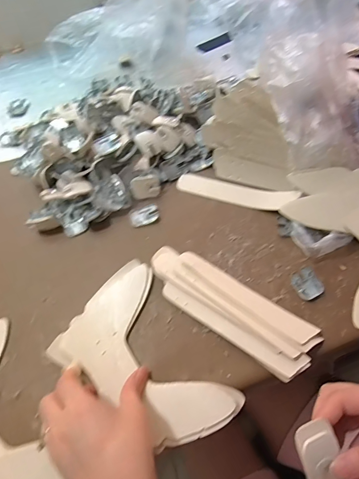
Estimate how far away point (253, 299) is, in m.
0.402
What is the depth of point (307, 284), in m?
0.413
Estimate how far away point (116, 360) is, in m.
0.363
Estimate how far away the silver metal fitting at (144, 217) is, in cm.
48.3
